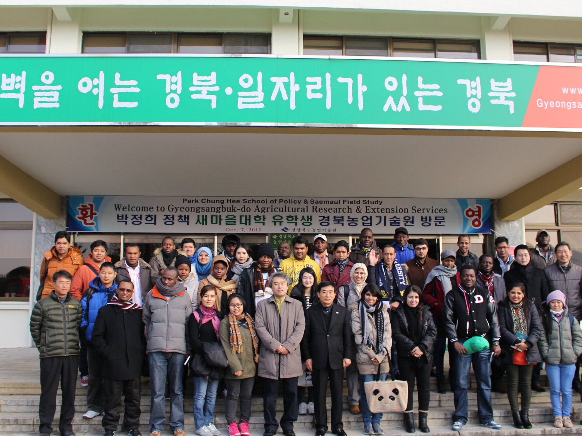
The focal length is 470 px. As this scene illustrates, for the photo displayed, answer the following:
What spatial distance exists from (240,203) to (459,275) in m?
4.09

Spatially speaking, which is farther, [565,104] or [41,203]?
[41,203]

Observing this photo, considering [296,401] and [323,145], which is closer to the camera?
[296,401]

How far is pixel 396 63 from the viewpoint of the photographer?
18.2ft

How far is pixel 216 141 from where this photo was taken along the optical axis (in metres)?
5.81

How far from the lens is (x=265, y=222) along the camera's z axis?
8186mm

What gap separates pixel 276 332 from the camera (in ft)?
15.7

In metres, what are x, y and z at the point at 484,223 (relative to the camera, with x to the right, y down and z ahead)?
(3.50, 0.11, 8.42)

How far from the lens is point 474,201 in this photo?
27.6 feet

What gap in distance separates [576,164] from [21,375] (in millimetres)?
7867

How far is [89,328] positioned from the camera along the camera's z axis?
4.89m

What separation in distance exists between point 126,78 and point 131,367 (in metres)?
3.17

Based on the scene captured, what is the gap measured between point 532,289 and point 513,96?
2325 mm

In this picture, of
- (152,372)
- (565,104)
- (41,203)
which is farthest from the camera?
(41,203)

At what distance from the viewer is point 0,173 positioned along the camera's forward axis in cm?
613

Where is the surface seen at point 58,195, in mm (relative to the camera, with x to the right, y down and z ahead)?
(-3966, -380, 7924)

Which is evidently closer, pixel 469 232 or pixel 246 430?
pixel 246 430

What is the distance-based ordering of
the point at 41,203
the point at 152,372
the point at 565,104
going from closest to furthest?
the point at 152,372 → the point at 565,104 → the point at 41,203

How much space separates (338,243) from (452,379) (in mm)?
1999

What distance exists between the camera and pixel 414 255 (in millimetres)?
6486

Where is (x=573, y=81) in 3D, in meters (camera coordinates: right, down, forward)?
(3.39, -1.64, 5.59)

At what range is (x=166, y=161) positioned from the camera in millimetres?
6478

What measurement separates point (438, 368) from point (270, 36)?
21.6ft
